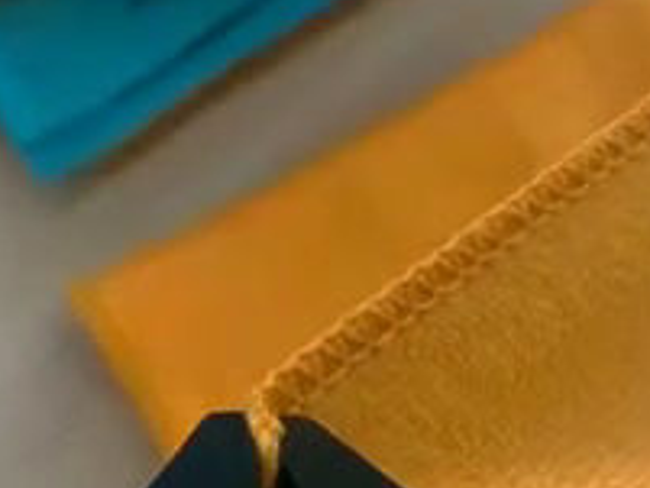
Relative to the camera, the spot at pixel (156,208) sits at a depth of 22.6 centimetres.
In camera coordinates, the spot at pixel (418,101) has a depth of 24.4 centimetres.
The spot at pixel (211,134) lies at roughly 23.6 centimetres from the camera.
The photo places the spot at pixel (299,69) at a depth of 24.6 centimetres.
The photo places the spot at pixel (367,211) at a depth of 22.9 centimetres.
From the viewpoint of this photo, the spot at pixel (169,11) is 22.2 centimetres away.
